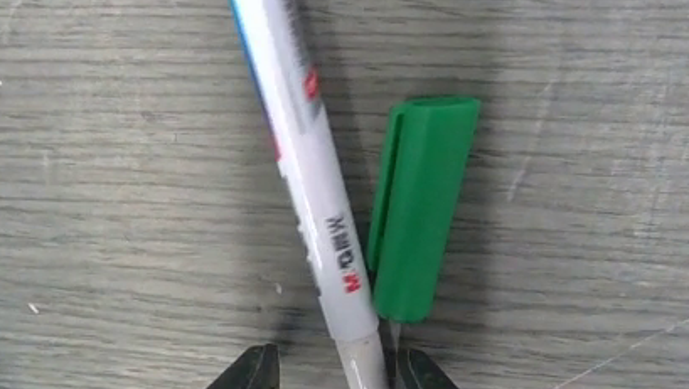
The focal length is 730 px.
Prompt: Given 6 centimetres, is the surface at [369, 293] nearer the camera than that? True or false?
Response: False.

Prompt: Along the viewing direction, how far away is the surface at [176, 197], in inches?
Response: 5.6 inches.

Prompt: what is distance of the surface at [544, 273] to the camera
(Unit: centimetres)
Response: 13.6 centimetres.

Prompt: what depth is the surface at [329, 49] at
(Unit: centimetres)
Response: 12.8 centimetres.

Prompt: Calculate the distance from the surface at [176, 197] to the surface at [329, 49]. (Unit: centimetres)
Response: 4.2 centimetres.

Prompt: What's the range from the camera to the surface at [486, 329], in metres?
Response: 0.142 metres.

